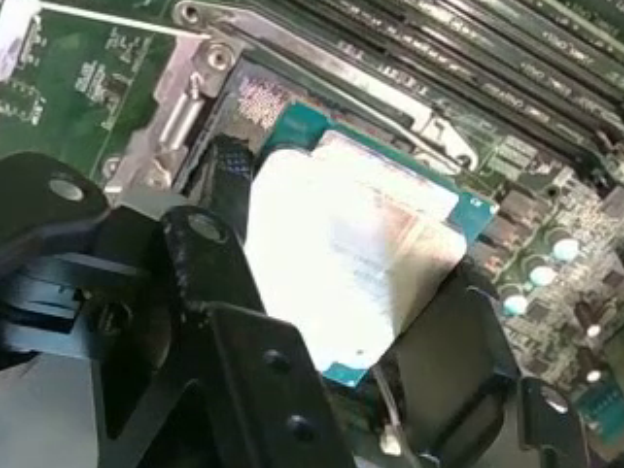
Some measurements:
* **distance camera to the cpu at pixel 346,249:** 0.144 m
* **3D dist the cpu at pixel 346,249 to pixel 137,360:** 0.052 m
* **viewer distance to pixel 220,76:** 0.225 m
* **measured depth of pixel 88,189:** 0.105 m
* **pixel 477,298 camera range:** 0.141 m
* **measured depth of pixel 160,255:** 0.105 m
